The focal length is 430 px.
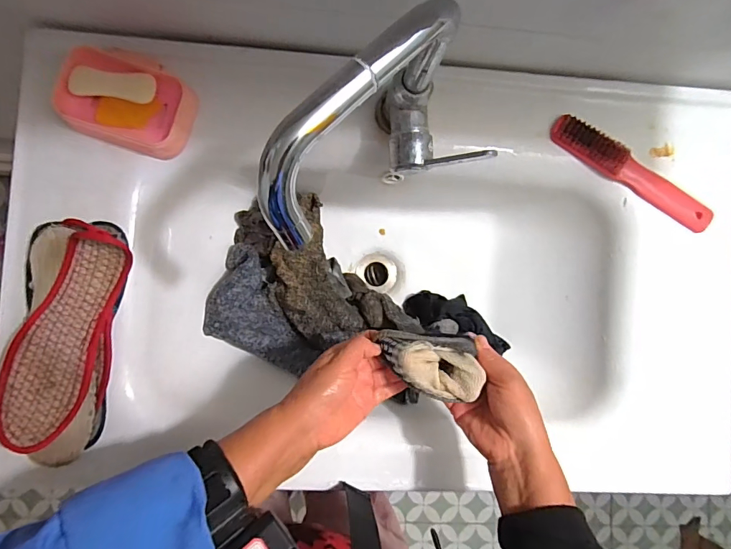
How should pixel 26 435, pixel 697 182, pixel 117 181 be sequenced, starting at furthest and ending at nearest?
pixel 697 182 → pixel 117 181 → pixel 26 435

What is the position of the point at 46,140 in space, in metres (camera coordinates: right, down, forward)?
(-0.335, -0.141, 0.437)

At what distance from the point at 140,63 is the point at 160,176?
0.376 feet

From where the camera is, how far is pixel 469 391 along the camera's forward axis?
0.390 m

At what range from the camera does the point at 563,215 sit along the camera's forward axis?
553mm

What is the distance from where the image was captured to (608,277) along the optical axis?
0.519 meters

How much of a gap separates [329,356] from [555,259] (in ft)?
1.146

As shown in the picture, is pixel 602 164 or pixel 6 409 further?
pixel 602 164

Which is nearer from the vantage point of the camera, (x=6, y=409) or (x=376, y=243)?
(x=6, y=409)

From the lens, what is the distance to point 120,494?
0.277 meters

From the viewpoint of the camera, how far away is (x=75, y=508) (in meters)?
0.267

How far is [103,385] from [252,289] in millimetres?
184

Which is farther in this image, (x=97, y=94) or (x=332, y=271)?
(x=332, y=271)

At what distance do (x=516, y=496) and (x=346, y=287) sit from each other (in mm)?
299

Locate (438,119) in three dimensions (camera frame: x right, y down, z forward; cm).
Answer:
(8.8, -18.7, 51.4)

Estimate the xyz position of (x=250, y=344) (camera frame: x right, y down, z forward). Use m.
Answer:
(-0.144, 0.087, 0.534)

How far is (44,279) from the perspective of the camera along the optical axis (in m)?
0.424

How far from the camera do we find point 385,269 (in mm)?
618

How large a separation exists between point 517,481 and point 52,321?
1.473ft

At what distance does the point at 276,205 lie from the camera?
0.865 feet

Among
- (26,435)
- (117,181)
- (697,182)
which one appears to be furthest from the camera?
(697,182)

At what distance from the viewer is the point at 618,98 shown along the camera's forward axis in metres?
0.492

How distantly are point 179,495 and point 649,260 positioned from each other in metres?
0.527
